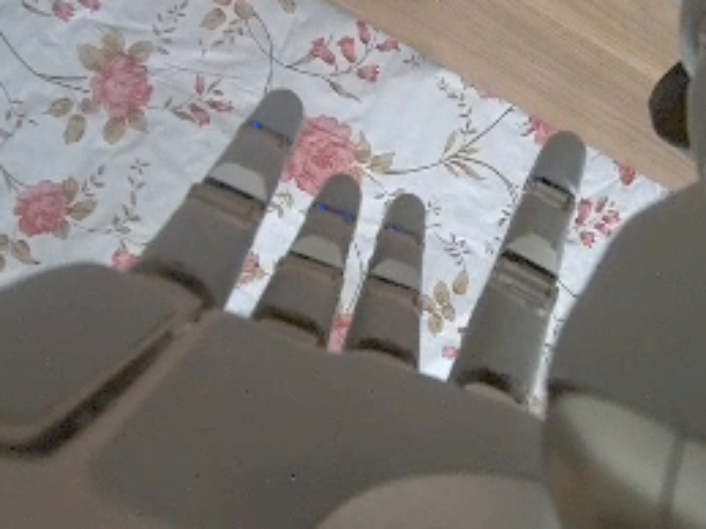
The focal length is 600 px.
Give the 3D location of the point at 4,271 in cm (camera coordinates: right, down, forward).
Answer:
(-30.8, 0.2, 60.1)

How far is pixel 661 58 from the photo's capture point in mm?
464

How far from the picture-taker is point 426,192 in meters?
0.646

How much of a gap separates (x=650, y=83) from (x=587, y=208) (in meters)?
0.187

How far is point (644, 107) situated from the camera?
53.7 centimetres

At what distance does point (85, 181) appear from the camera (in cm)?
61.3

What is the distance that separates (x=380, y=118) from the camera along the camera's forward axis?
640 millimetres

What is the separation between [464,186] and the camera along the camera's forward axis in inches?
25.62

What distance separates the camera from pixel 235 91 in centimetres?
62.9

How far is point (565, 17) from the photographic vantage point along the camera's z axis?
18.61 inches

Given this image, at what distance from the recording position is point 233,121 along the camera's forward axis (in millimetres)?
626

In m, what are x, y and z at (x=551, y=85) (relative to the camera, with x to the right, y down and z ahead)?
(0.201, -0.166, 0.576)

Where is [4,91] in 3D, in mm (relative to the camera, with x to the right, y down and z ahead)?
(-319, -152, 609)

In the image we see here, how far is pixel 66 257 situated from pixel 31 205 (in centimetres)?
5.6
